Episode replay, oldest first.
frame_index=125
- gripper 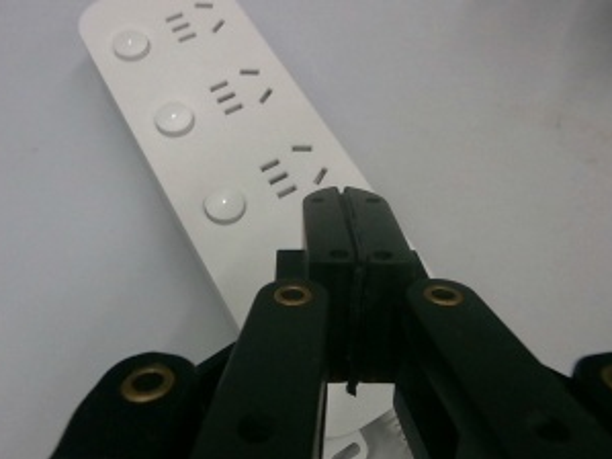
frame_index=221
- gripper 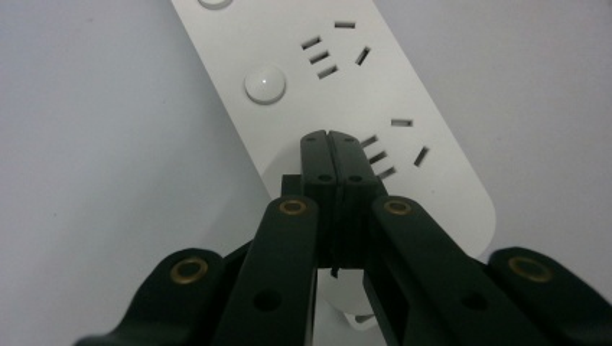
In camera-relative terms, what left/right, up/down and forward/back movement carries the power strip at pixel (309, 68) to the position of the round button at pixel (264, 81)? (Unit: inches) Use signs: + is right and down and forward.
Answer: [-0.6, 0.2, -0.1]
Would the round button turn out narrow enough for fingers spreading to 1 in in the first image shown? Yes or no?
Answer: yes
